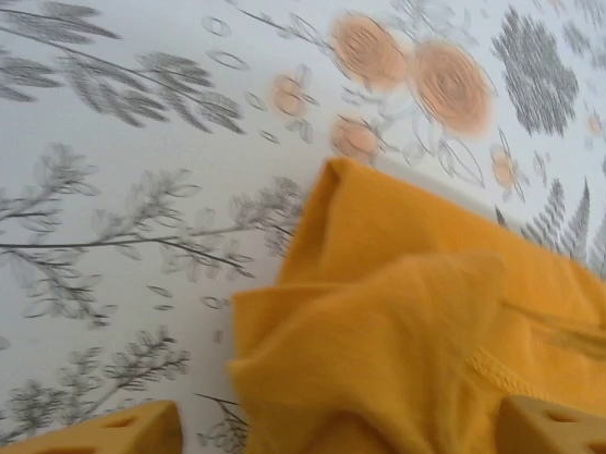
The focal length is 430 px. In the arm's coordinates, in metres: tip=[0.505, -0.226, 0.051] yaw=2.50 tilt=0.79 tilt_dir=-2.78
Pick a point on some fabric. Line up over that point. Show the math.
Fabric: pixel (410, 313)
Going straight down, the gripper lands at: (337, 420)
Gap right in the image ≈ 0.013 m
Gap up in the image ≈ 0.023 m
Image right, in the arm's axes = (cos(yaw), sin(yaw)) = (cos(2.50), sin(2.50)) = (-0.801, 0.598)
Image up, in the arm's axes = (-sin(yaw), cos(yaw)) = (-0.598, -0.801)
Move = gap right * image right + gap up * image up = 0.013 * (-0.801, 0.598) + 0.023 * (-0.598, -0.801) = (-0.024, -0.011) m
New position = tip + move = (0.505, -0.226) + (-0.024, -0.011) = (0.481, -0.237) m
Distance to move = sqrt((-0.024)^2 + (-0.011)^2) = 0.026 m
Lined up to begin with (within 0.02 m)? 0.026 >= 0.02, so no
